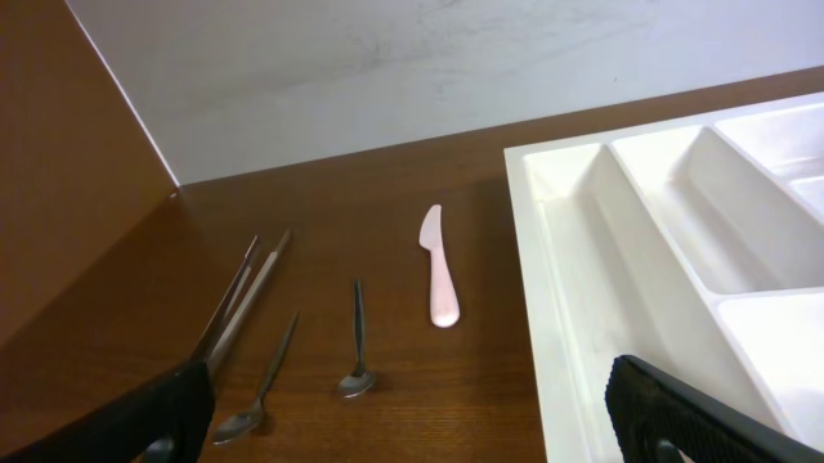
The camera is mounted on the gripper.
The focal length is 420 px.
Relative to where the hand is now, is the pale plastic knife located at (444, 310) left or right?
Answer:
Right, judging by the image.
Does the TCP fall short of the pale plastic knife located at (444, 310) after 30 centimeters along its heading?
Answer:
no
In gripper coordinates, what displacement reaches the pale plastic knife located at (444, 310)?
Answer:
Move the gripper 2.4 centimeters right, 12.1 centimeters down and 18.9 centimeters forward.
